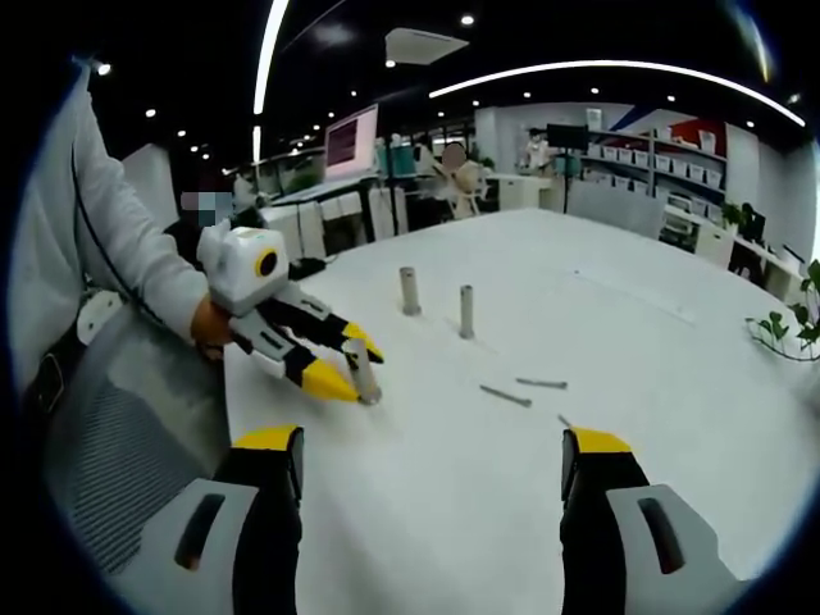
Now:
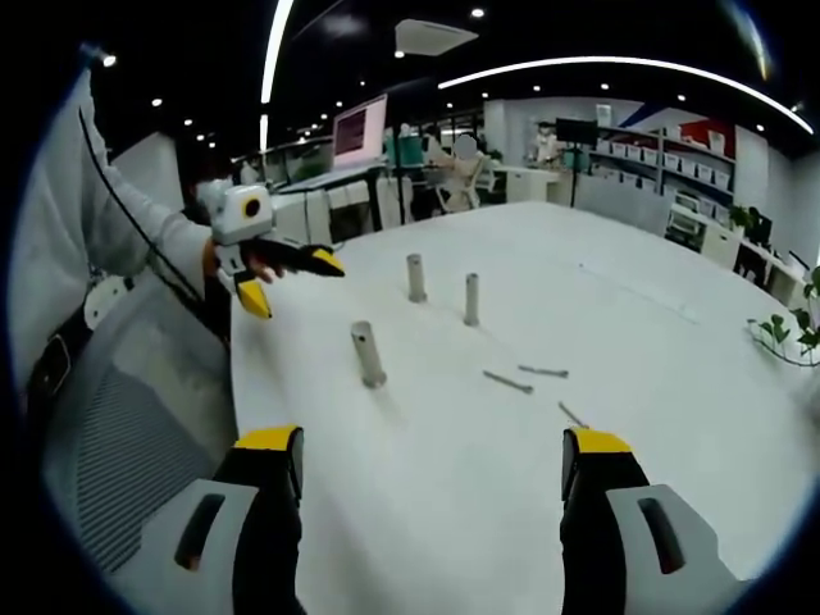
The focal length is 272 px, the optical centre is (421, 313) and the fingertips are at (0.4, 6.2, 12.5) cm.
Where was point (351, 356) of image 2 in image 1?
[345, 373]
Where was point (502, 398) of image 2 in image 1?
[499, 412]
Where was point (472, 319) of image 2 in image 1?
[467, 331]
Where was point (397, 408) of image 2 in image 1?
[394, 422]
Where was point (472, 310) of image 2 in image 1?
[467, 322]
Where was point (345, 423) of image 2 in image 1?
[341, 440]
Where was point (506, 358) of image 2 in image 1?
[503, 370]
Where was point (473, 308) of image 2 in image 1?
[468, 320]
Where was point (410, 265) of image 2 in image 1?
[403, 278]
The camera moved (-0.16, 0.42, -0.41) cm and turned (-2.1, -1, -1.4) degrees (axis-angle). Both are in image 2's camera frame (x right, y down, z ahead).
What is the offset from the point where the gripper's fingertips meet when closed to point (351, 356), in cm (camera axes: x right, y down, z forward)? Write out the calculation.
Match in image 1: (345, 373)
Lens distortion: small
Without the rotation = (345, 373) rotated by (2.1, 1, 1.4) degrees = (349, 361)
Shift in y = 361 - 356 = 5 px, too small to triangulate
Depth ≈ 29.2 cm
Right of the camera ≈ -7.8 cm
Down from the camera ≈ 4.8 cm
Offset = (right, down, depth) - fingertips = (-7.8, 4.8, 29.2) - (0.4, 6.2, 12.5) = (-8.2, -1.4, 16.7) cm
Would closing now pinch that exact spot? no
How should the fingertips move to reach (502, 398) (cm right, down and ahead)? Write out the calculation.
Match in image 1: (499, 412)
Lens distortion: small
Without the rotation = (499, 412) rotated by (2.1, 1, 1.4) degrees = (501, 403)
Shift in y = 403 - 398 = 5 px, too small to triangulate
Depth ≈ 22.8 cm
Right of the camera ≈ 7.2 cm
Down from the camera ≈ 7.6 cm
Offset = (right, down, depth) - fingertips = (7.2, 7.6, 22.8) - (0.4, 6.2, 12.5) = (6.8, 1.4, 10.3) cm
Would closing now pinch that exact spot? no
